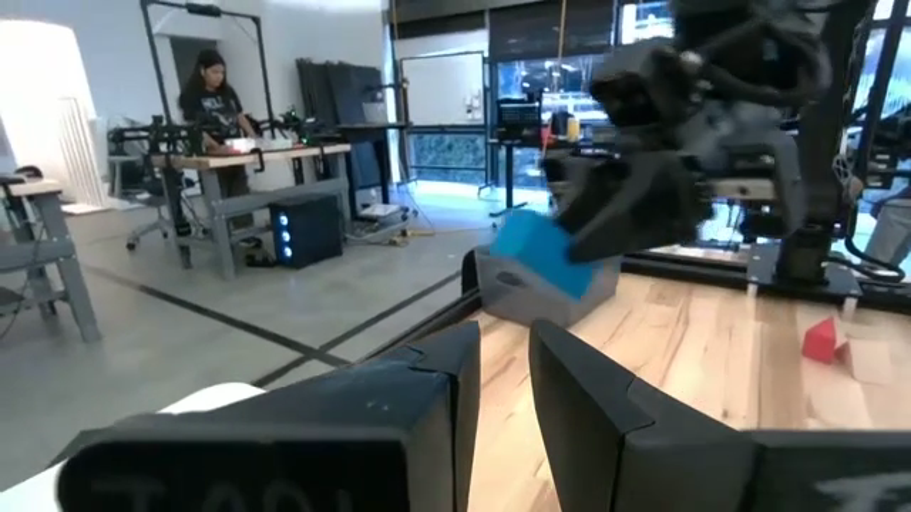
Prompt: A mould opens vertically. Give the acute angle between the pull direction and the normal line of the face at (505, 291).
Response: Approximately 89 deg.

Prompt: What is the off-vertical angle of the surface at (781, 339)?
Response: Approximately 90 deg.

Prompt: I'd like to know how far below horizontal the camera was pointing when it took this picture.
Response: Approximately 19 deg.

